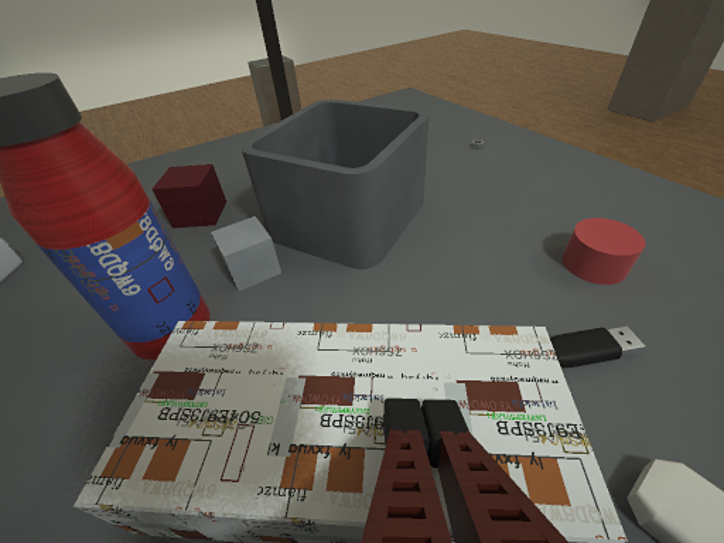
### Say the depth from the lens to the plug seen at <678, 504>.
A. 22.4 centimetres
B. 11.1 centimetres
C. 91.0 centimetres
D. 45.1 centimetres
B

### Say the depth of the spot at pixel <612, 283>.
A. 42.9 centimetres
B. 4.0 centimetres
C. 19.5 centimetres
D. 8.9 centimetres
C

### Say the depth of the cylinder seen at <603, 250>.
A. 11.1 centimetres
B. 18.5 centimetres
B

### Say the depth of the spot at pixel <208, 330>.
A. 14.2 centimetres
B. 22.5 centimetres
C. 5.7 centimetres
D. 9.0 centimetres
A

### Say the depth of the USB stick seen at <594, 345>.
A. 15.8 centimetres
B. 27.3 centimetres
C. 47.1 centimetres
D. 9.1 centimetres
A

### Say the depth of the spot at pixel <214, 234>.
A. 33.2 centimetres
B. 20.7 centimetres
B

